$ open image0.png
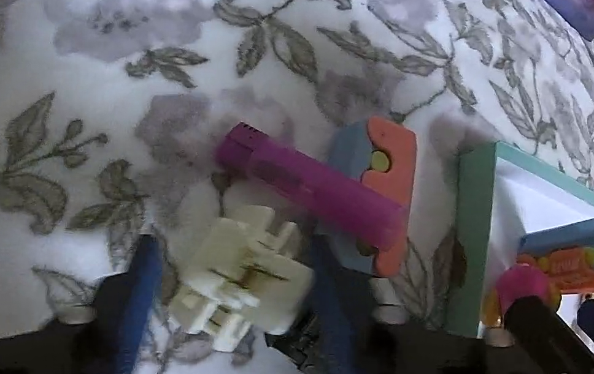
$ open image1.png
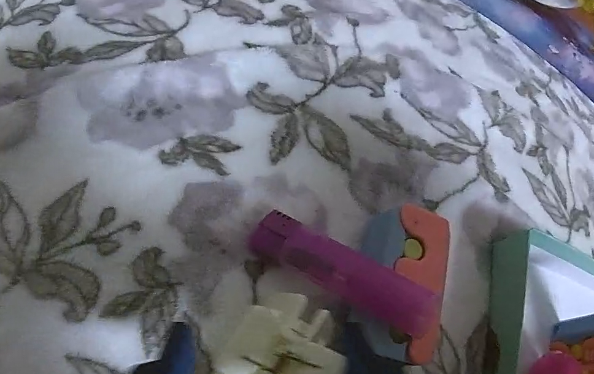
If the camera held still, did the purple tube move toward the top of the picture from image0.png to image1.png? No
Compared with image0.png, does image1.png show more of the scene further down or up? Up
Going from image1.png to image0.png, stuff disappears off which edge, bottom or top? Top
